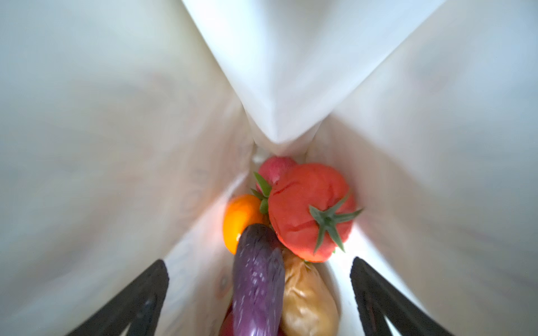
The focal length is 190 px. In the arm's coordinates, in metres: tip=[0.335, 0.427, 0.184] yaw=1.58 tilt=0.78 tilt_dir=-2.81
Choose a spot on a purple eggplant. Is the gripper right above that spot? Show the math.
Purple eggplant: pixel (258, 263)
Going straight down, the gripper lands at: (280, 249)
Gap right in the image ≈ -0.014 m
Gap up in the image ≈ -0.007 m
Image right, in the arm's axes = (cos(yaw), sin(yaw)) = (cos(1.58), sin(1.58)) = (-0.009, 1.000)
Image up, in the arm's axes = (-sin(yaw), cos(yaw)) = (-1.000, -0.009)
Move = gap right × image right + gap up × image up = -0.014 × (-0.009, 1.000) + (-0.007) × (-1.000, -0.009) = (0.007, -0.014) m
Goal = tip + move = (0.335, 0.427) + (0.007, -0.014) = (0.342, 0.413) m
Distance to move = √(0.007² + (-0.014)²) = 0.016 m
Lined up (within 0.02 m)? 0.016 < 0.02, so yes
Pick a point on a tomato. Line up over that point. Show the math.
Tomato: pixel (241, 215)
Going straight down, the gripper lands at: (280, 249)
Gap right in the image ≈ -0.041 m
Gap up in the image ≈ 0.026 m
Image right, in the arm's axes = (cos(yaw), sin(yaw)) = (cos(1.58), sin(1.58)) = (-0.009, 1.000)
Image up, in the arm's axes = (-sin(yaw), cos(yaw)) = (-1.000, -0.009)
Move = gap right × image right + gap up × image up = -0.041 × (-0.009, 1.000) + 0.026 × (-1.000, -0.009) = (-0.026, -0.041) m
Goal = tip + move = (0.335, 0.427) + (-0.026, -0.041) = (0.309, 0.386) m
Distance to move = √((-0.026)² + (-0.041)²) = 0.049 m
Lined up already (within 0.02 m)? 0.049 ≥ 0.02, so no
